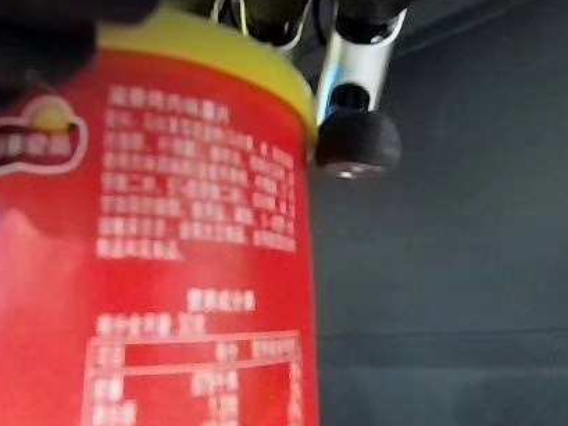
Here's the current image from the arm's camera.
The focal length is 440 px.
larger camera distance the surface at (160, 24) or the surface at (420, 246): surface at (420, 246)
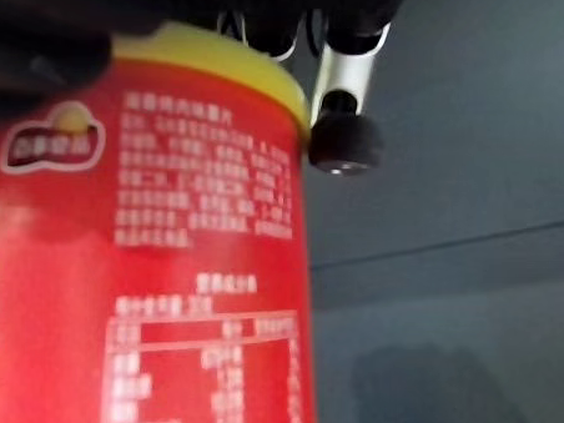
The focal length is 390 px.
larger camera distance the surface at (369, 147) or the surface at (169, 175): surface at (369, 147)
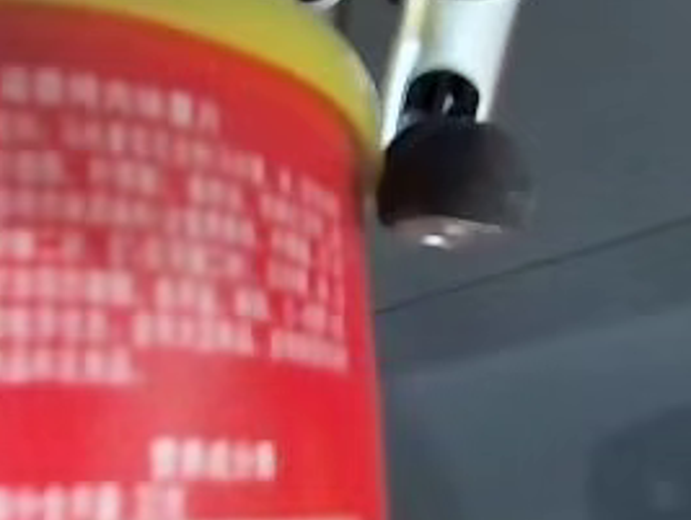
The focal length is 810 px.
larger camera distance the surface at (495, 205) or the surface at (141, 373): surface at (495, 205)
